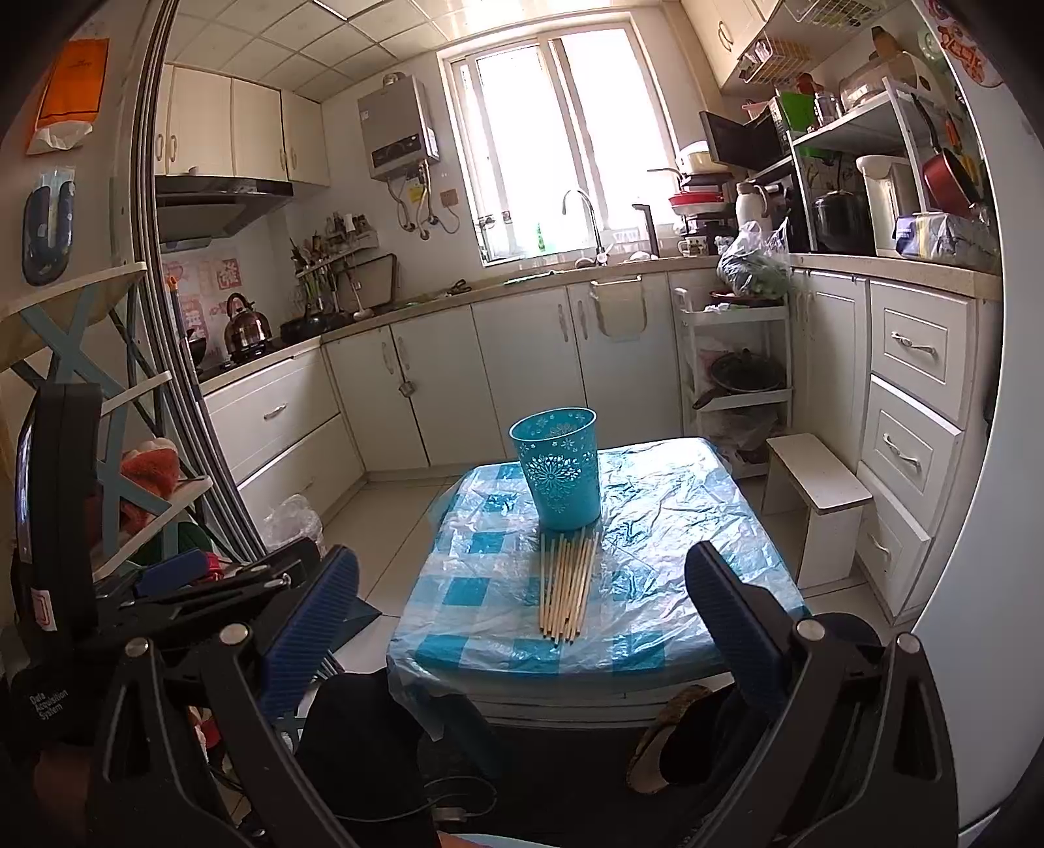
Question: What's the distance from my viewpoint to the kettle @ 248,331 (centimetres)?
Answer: 146.1 cm

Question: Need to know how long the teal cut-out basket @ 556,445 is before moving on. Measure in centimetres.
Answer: 19.8 cm

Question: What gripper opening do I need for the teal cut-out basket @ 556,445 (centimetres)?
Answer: 10.9 cm

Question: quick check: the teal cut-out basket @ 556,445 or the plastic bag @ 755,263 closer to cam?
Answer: the teal cut-out basket

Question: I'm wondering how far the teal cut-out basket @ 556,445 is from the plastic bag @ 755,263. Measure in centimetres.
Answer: 96.0 cm

